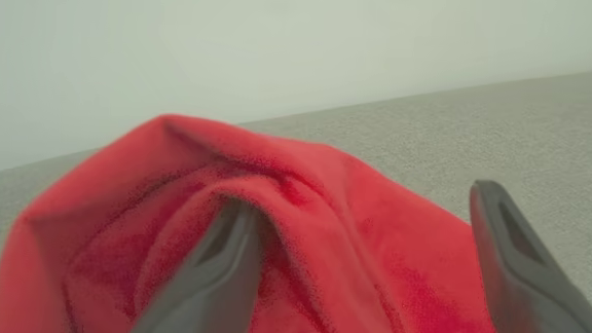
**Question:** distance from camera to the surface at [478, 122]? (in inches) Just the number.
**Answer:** 17.0

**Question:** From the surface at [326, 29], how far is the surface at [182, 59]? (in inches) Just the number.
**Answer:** 5.3

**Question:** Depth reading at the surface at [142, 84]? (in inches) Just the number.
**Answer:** 19.1

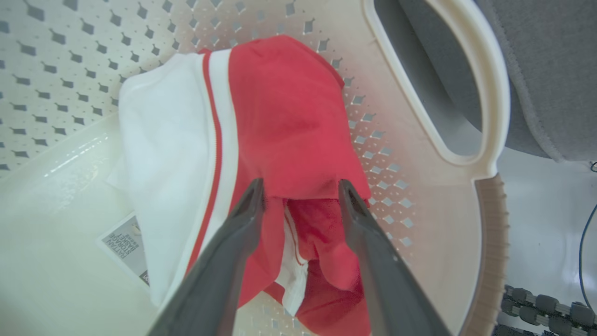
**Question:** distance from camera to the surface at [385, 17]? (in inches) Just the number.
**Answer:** 10.0

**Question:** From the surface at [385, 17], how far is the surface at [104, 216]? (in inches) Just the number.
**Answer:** 13.4

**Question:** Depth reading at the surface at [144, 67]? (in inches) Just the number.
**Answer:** 6.1

